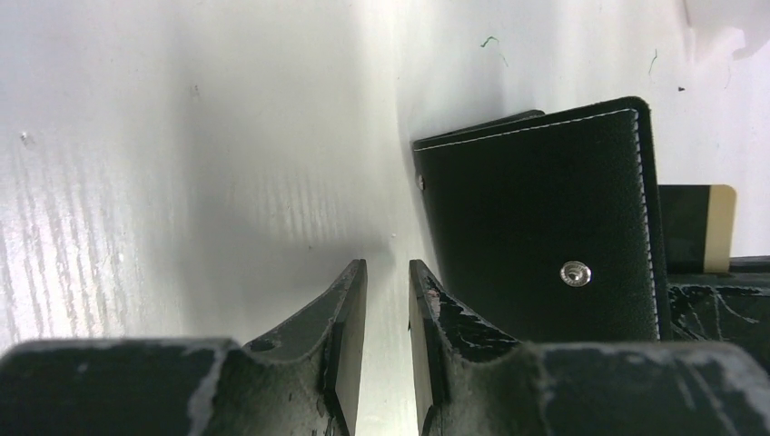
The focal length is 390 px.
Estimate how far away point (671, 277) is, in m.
0.119
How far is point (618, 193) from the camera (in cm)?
11.0
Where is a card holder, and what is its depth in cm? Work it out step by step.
Pixel: (538, 185)
Edge pixels: (432, 241), (659, 216)
Apparent size = √((659 − 432)² + (241 − 216)²) = 228 px
Physical size ≈ 7.8 cm
Distance = focal length × physical size / apparent size = 390 × 7.8 / 228 = 13.3 cm
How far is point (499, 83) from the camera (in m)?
0.179
